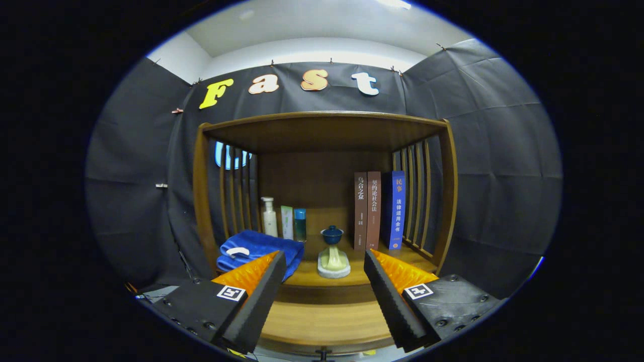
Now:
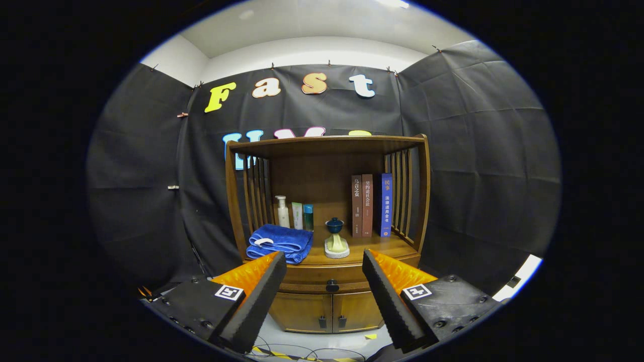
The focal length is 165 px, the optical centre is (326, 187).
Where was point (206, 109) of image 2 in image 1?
[201, 106]
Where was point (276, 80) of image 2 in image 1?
[274, 76]
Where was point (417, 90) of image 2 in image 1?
[423, 88]
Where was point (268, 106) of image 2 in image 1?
[264, 103]
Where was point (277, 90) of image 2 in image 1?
[275, 87]
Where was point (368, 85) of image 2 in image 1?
[371, 83]
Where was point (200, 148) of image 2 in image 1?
[192, 146]
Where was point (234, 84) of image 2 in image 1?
[232, 81]
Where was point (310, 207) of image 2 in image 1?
[302, 212]
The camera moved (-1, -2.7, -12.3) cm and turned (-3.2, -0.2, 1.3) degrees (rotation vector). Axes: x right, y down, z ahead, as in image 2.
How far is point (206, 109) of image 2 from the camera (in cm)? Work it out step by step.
Match in image 1: (201, 106)
Lens distortion: too large to triangulate
Depth ≈ 96.1 cm
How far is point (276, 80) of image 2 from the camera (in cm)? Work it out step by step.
Match in image 1: (274, 76)
Lens distortion: too large to triangulate
Depth ≈ 100.7 cm
